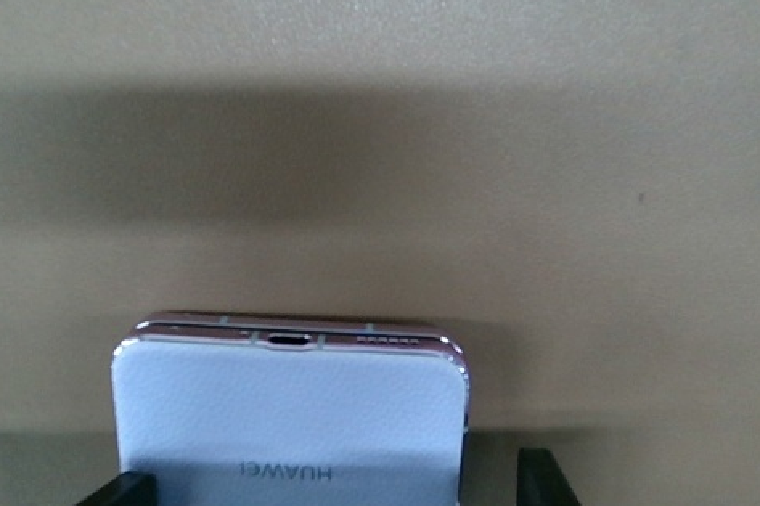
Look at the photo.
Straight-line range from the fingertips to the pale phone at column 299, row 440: 0.040 meters.
